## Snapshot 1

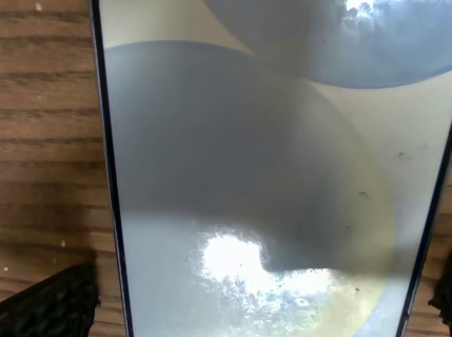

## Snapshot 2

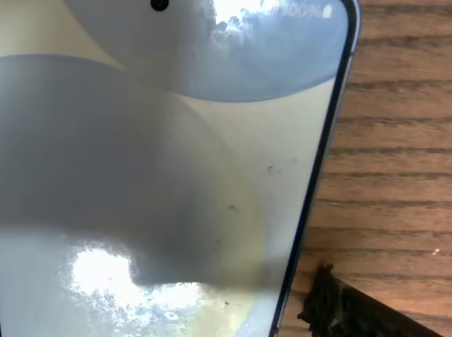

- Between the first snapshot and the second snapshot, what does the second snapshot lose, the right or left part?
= left
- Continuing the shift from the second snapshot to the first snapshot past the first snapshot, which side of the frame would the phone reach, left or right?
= right
